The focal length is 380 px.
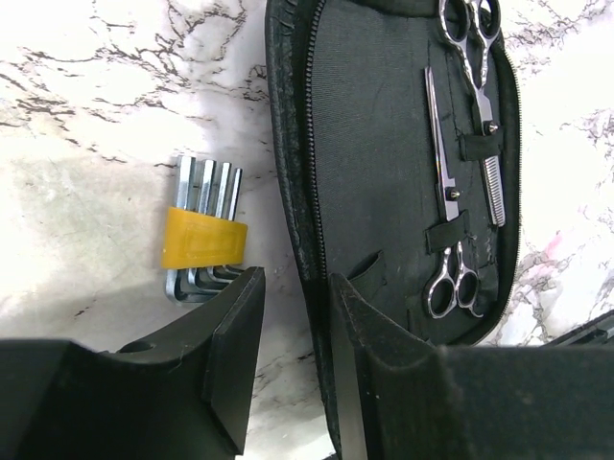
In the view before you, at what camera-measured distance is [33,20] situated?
114 millimetres

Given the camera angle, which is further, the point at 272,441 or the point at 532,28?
the point at 532,28

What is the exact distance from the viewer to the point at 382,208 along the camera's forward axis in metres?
0.198

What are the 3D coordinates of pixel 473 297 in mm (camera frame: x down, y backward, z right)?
(42, -252, 111)

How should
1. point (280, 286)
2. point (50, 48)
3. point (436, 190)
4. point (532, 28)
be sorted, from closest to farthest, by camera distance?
point (50, 48), point (280, 286), point (436, 190), point (532, 28)

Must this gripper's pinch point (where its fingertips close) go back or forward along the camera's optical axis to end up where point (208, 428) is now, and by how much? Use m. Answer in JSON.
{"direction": "back", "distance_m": 0.083}

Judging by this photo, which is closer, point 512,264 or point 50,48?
point 50,48

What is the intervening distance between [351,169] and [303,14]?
0.069 meters

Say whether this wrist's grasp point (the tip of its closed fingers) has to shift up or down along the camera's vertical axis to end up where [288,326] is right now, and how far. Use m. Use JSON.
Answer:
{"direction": "down", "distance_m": 0.026}

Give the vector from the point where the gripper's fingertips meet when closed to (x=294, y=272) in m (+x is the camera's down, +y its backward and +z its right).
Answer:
(0.000, -0.032, -0.001)

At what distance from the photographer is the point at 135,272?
141mm

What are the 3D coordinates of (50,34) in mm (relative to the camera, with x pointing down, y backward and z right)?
(-63, -117, -82)

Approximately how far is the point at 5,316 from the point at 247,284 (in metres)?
0.080

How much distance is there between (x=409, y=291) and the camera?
21.9 centimetres

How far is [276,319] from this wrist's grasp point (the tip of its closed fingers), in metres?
0.039

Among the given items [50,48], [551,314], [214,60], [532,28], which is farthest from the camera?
[551,314]

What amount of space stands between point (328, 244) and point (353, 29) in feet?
0.331

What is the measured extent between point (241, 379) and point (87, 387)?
5.8cm

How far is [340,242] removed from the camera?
18.2 cm

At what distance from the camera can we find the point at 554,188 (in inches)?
12.36

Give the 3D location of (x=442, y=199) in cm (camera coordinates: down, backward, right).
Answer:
(-2.0, -22.0, 7.8)

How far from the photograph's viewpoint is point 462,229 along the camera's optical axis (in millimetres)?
237

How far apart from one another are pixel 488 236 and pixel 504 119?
3.07 inches

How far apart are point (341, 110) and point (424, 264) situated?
105 mm

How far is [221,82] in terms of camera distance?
14.9 cm

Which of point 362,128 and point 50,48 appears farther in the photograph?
point 362,128

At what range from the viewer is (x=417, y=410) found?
37 millimetres
